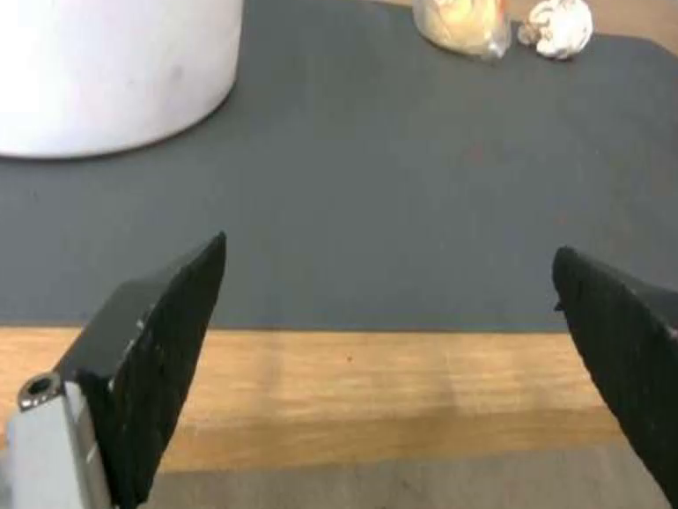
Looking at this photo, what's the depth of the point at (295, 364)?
Somewhere near 16.0 cm.
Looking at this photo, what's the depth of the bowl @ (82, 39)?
Somewhere near 19.0 cm.
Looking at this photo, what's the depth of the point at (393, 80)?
Somewhere near 34.5 cm.
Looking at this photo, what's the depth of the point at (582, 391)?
Somewhere near 16.6 cm.
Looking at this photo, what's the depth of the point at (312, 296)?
Somewhere near 18.3 cm.
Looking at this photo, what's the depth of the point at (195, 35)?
Somewhere near 22.8 cm.
